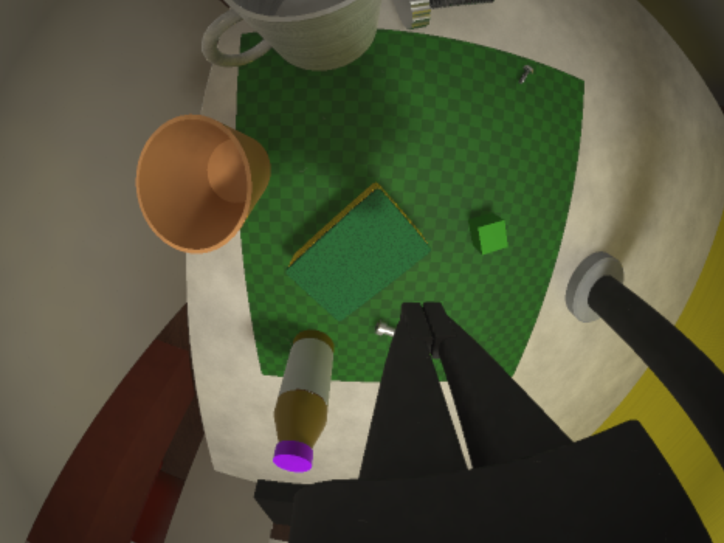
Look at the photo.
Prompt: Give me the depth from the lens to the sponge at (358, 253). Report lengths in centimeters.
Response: 23.1 cm

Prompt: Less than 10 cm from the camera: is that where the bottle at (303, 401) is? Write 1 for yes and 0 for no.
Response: 0

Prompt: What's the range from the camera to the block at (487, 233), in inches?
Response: 9.3 in

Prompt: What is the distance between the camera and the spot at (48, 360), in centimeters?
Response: 30.7 cm

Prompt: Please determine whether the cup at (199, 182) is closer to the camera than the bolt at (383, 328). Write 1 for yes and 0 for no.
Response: 1

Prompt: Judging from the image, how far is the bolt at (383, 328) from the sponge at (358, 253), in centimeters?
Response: 9.5 cm

